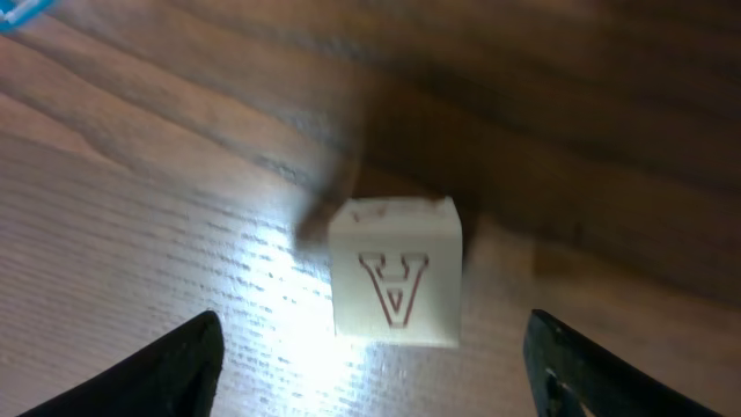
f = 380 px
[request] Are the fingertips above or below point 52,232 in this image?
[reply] Below.
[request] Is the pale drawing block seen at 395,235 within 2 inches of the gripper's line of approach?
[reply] Yes.
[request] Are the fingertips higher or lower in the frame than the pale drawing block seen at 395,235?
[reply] Lower.
